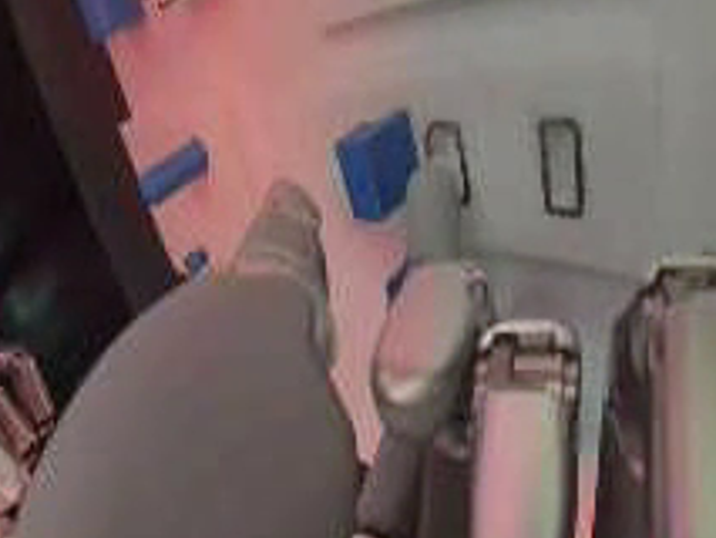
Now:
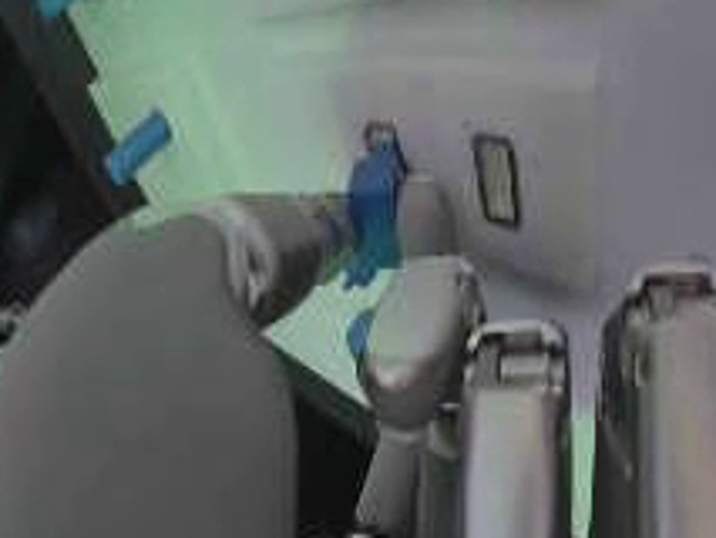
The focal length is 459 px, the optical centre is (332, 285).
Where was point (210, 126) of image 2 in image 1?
[246, 150]
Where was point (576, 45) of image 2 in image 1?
[632, 27]
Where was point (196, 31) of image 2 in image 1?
[251, 51]
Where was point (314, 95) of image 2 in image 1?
[373, 105]
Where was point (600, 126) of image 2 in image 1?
[654, 102]
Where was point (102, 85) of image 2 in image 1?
[133, 121]
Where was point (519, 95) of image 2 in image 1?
[582, 77]
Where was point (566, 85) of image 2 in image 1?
[625, 62]
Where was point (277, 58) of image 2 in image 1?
[336, 71]
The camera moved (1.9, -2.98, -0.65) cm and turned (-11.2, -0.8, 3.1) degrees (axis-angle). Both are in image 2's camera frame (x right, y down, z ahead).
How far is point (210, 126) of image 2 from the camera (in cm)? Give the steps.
Same point in image 1: (246, 150)
Lens distortion: too large to triangulate
Depth ~ 21.4 cm
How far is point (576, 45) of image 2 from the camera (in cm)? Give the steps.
Same point in image 1: (632, 27)
Lens distortion: too large to triangulate
Depth ~ 8.4 cm
